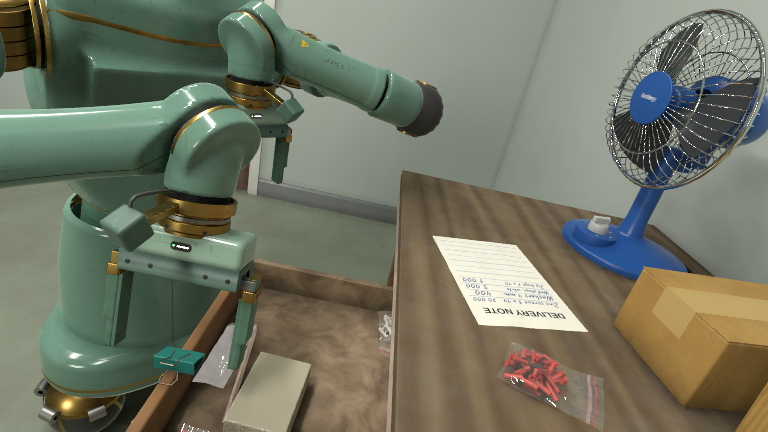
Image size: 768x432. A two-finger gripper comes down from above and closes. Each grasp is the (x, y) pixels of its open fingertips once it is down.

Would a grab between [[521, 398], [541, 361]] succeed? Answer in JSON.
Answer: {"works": true}

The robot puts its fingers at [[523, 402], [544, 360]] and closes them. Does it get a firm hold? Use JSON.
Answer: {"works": true}

